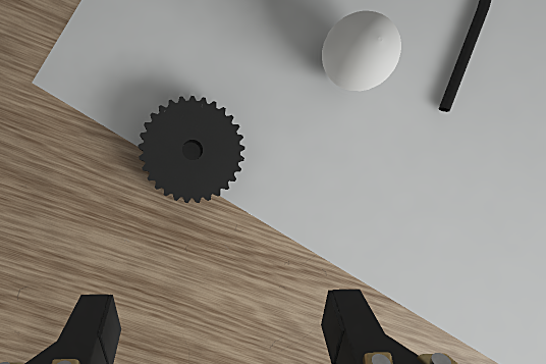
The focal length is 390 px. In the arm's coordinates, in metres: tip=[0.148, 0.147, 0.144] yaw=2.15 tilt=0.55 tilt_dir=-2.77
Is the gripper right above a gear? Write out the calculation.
Gear: pixel (201, 130)
Where the gripper would land: (197, 252)
Gap right in the picture ≈ 0.002 m
Gap up in the picture ≈ 0.067 m
Picture right, in the arm's axes = (cos(yaw), sin(yaw)) = (cos(2.15), sin(2.15)) = (-0.547, 0.837)
Picture up, in the arm's axes = (-sin(yaw), cos(yaw)) = (-0.837, -0.547)
Move = gap right × picture right + gap up × picture up = 0.002 × (-0.547, 0.837) + 0.067 × (-0.837, -0.547) = (-0.057, -0.035) m
New position = tip + move = (0.148, 0.147) + (-0.057, -0.035) = (0.091, 0.112) m
Length of the move = √((-0.057)² + (-0.035)²) = 0.067 m
Lined up (within 0.02 m)? 0.067 ≥ 0.02, so no
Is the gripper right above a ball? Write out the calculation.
Ball: pixel (360, 50)
Where the gripper would land: (197, 252)
Gap right in the picture ≈ 0.080 m
Gap up in the picture ≈ 0.103 m
Picture right, in the arm's axes = (cos(yaw), sin(yaw)) = (cos(2.15), sin(2.15)) = (-0.547, 0.837)
Picture up, in the arm's axes = (-sin(yaw), cos(yaw)) = (-0.837, -0.547)
Move = gap right × picture right + gap up × picture up = 0.080 × (-0.547, 0.837) + 0.103 × (-0.837, -0.547) = (-0.130, 0.011) m
New position = tip + move = (0.148, 0.147) + (-0.130, 0.011) = (0.018, 0.158) m
Length of the move = √((-0.130)² + 0.011²) = 0.130 m
Lined up (within 0.02 m)? 0.130 ≥ 0.02, so no
